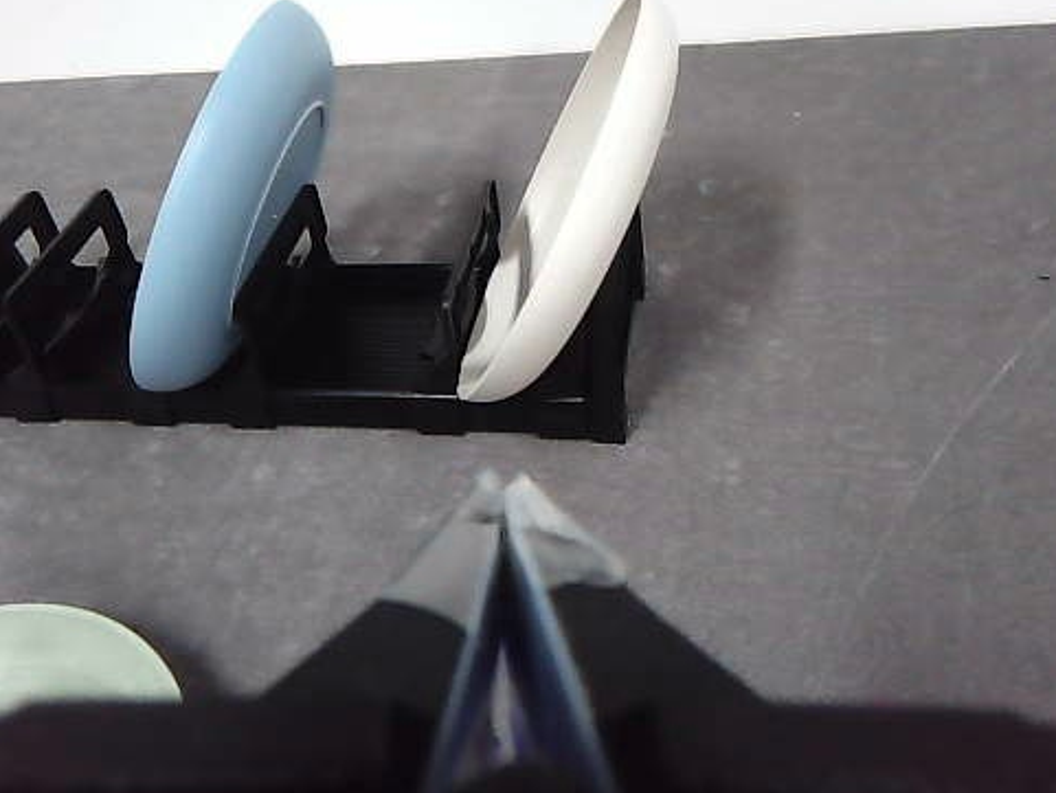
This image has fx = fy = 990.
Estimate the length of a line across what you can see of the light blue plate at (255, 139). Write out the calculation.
Actual size: about 18.2 cm
Edge pixels: (144, 388), (313, 20)
Size in the image = sqrt((313 - 144)^2 + (388 - 20)^2) = 405 px
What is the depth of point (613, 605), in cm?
9.6
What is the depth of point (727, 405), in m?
0.47
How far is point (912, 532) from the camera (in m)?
0.40
